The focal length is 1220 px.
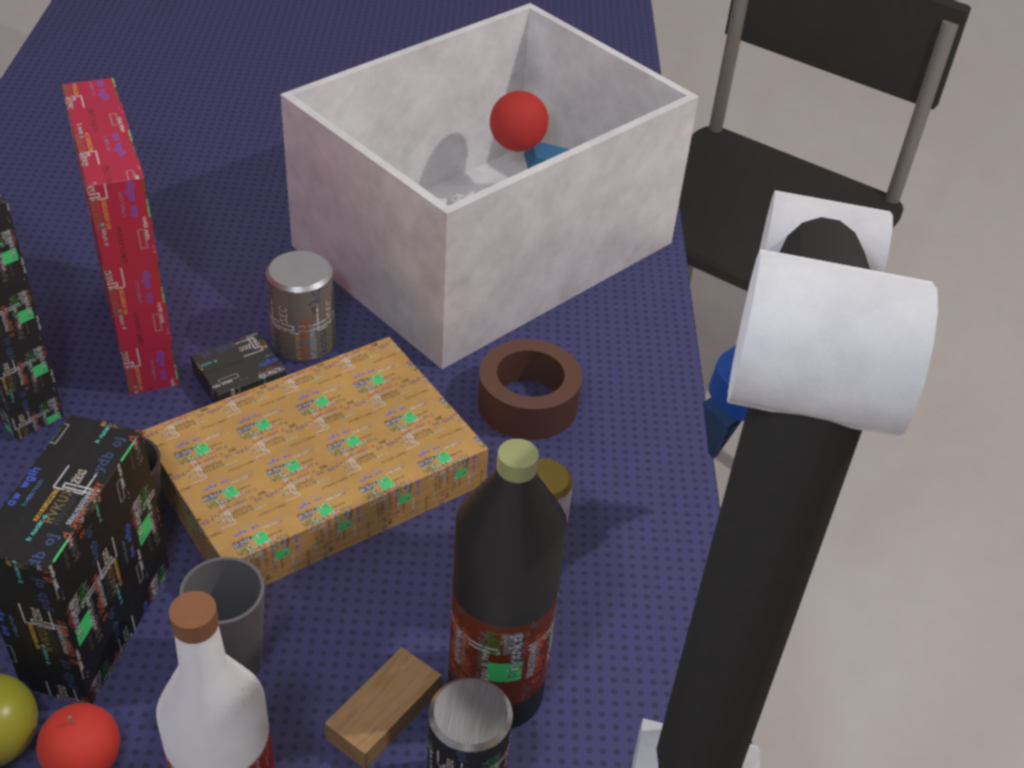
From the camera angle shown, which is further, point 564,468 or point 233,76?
point 233,76

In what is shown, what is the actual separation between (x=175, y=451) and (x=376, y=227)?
0.349 m

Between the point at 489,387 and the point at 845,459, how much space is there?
705 millimetres

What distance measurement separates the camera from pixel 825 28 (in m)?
2.201

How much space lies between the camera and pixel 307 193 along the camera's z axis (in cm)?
148.2

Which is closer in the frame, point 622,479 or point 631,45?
point 622,479

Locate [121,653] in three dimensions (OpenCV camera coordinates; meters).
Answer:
(-0.356, 0.246, 1.115)

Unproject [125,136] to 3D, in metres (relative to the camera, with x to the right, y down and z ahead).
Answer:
(-0.391, -0.250, 1.236)

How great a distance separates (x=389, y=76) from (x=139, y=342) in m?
0.464

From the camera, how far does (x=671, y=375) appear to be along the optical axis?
1440 millimetres

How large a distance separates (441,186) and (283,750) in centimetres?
87.1

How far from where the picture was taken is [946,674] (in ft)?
6.842

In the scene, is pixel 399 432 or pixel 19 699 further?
pixel 399 432

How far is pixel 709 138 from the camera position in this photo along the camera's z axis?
2.428m

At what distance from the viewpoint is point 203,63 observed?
6.229ft

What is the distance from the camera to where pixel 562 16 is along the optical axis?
2090mm

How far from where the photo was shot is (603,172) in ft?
4.694
